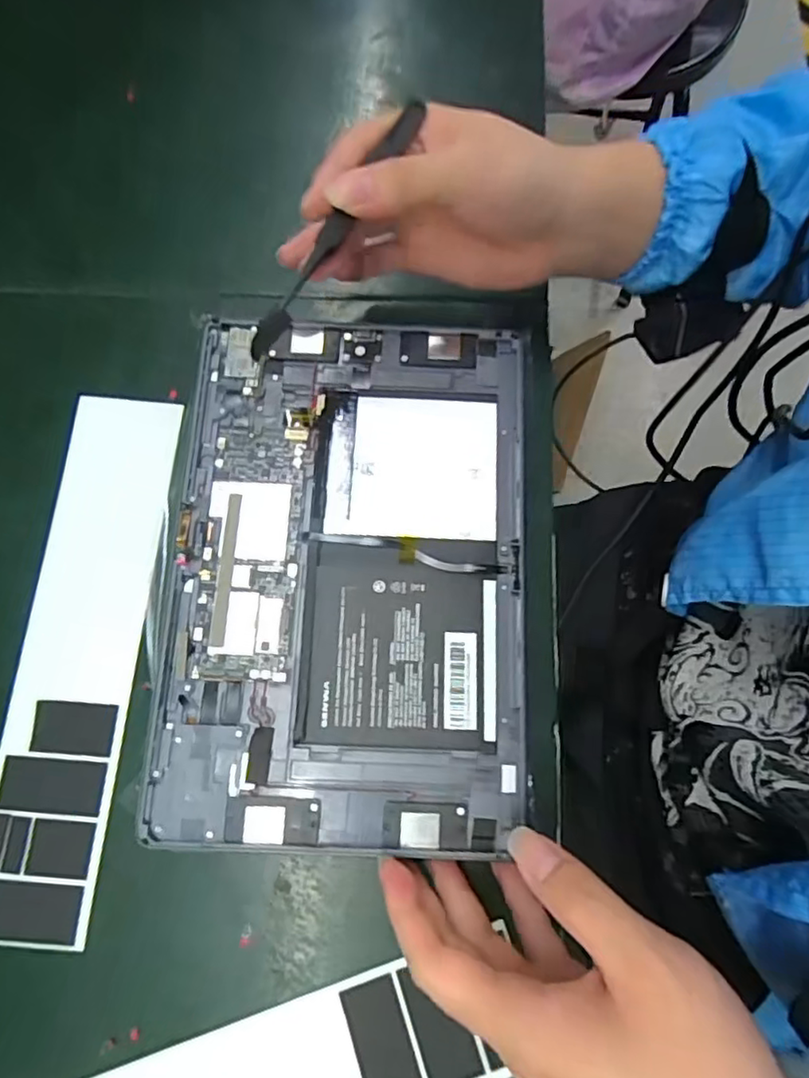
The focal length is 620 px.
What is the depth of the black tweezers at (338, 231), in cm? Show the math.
Opposite edges: (423, 100), (250, 353)
Actual size across the view ≈ 13.3 cm
Apparent size = sqrt((423 - 250)^2 + (353 - 100)^2) = 306 px
Depth = focal length * actual size / apparent size = 620 * 13.3 / 306 = 26.9 cm
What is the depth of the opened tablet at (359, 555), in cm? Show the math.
Opposite edges: (332, 321), (332, 849)
Actual size across the view ≈ 25.4 cm
Apparent size = 849 - 321 = 528 px
Depth = focal length * actual size / apparent size = 620 * 25.4 / 528 = 29.8 cm
